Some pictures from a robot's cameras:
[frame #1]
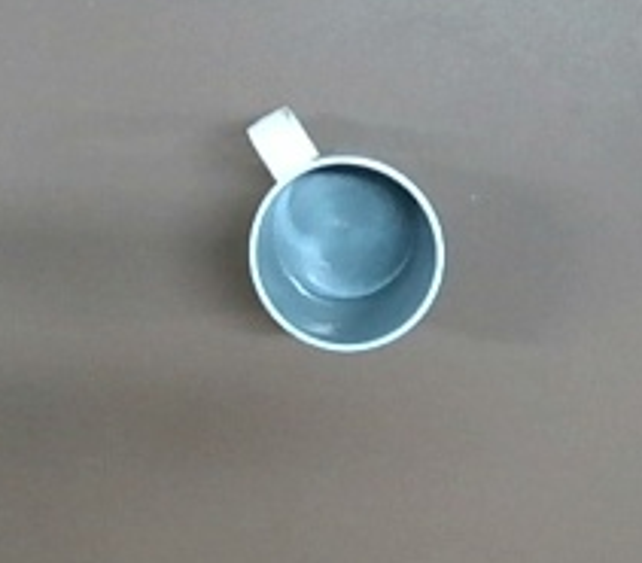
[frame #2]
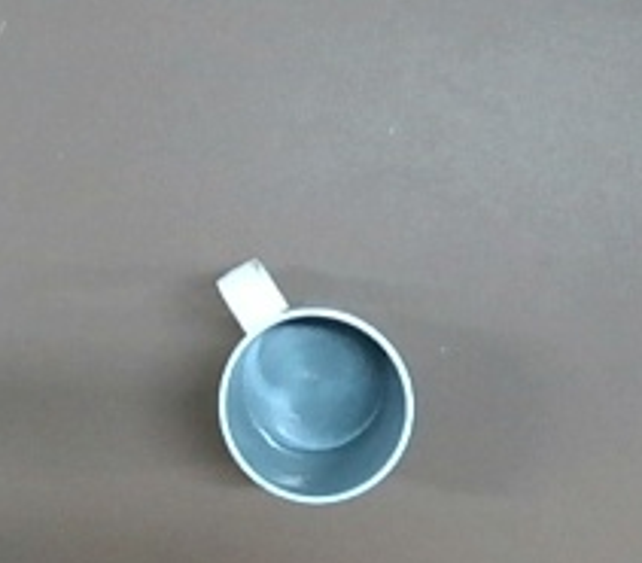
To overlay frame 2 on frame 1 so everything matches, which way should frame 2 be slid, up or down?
Up
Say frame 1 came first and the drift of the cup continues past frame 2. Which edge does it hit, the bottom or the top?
The bottom
